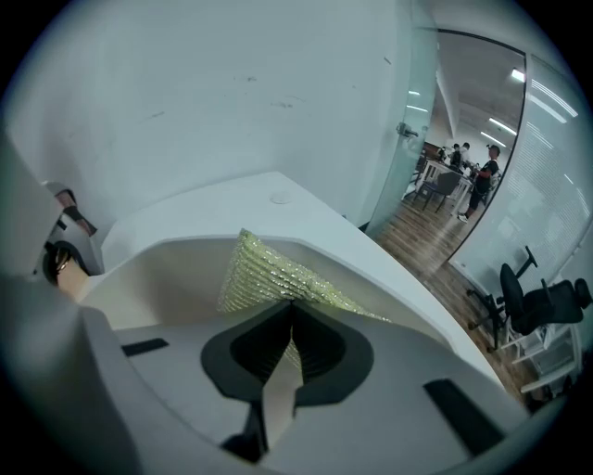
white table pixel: <205, 209>
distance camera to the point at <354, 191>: 0.906 m
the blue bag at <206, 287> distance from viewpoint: Not visible
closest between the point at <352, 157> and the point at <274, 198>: The point at <274, 198>
